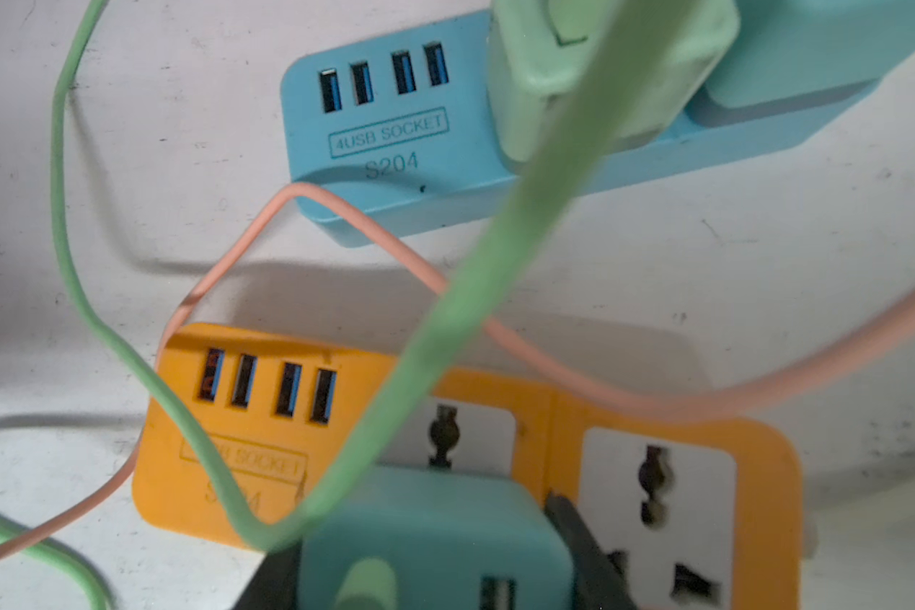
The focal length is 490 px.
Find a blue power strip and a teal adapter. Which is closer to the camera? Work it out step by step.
Blue power strip: pixel (383, 102), depth ~ 13.7 cm
Teal adapter: pixel (441, 562), depth ~ 7.1 cm
Comparison: 7.1 < 13.7
Closer to the camera: teal adapter
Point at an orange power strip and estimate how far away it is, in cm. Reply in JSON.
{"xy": [277, 393], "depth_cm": 12.5}
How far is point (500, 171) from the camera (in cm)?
12.9
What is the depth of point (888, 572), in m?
0.129
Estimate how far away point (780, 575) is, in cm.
10.5
